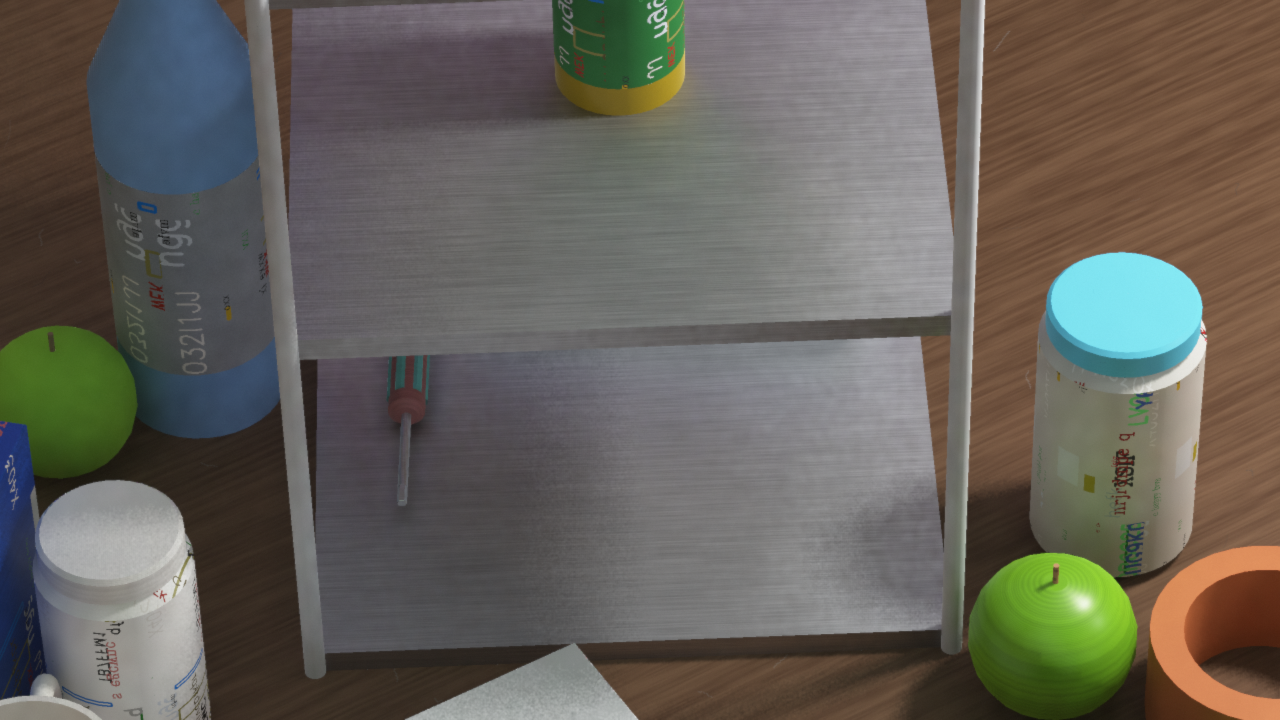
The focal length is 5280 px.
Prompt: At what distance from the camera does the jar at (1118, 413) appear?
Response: about 2.27 meters

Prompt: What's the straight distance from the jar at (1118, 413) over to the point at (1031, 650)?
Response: about 0.11 meters

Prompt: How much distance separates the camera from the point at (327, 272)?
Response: about 2.20 meters

